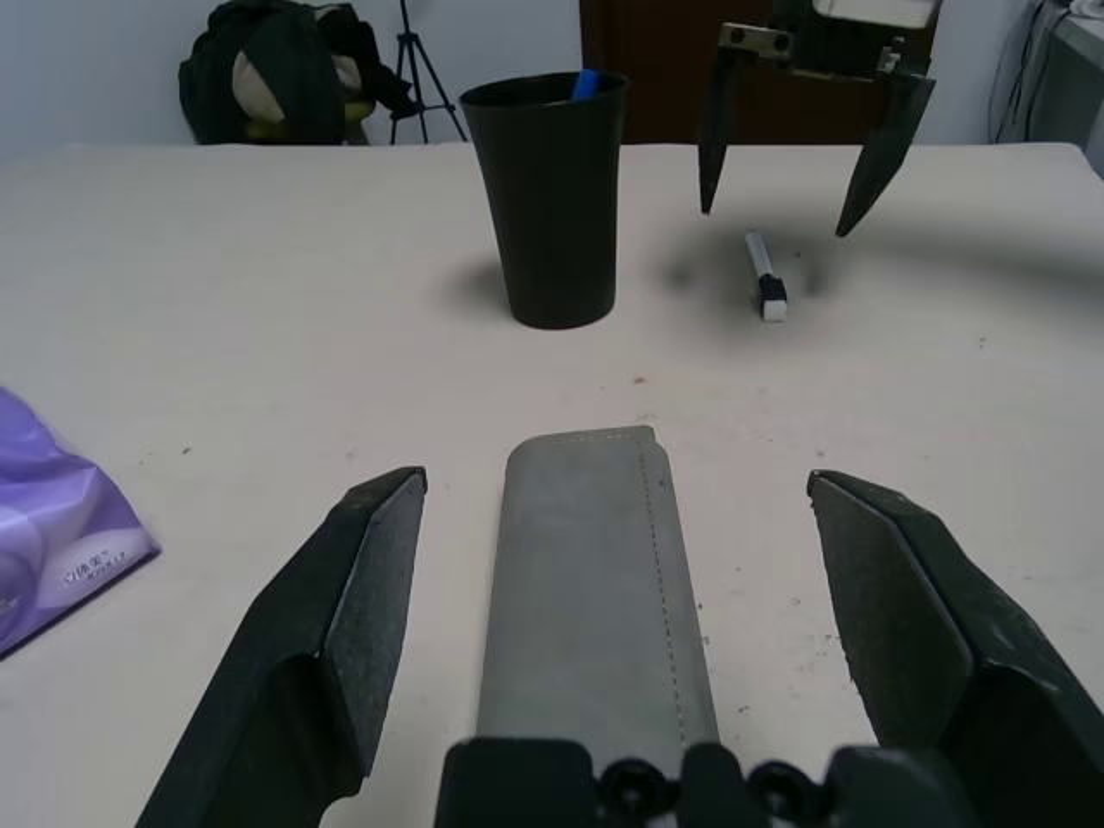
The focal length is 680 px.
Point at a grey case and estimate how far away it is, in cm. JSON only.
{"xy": [595, 656], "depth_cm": 16.9}
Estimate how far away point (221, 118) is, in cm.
143.5
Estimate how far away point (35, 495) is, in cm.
21.2
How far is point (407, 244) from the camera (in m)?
0.496
